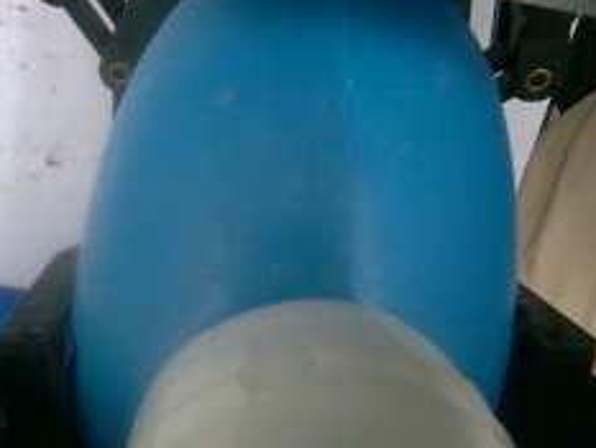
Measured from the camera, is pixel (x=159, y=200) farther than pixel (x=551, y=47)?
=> no
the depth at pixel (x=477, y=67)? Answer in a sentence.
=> It's 82 millimetres away.
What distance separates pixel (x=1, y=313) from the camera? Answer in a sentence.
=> The camera is 278 millimetres from pixel (x=1, y=313).
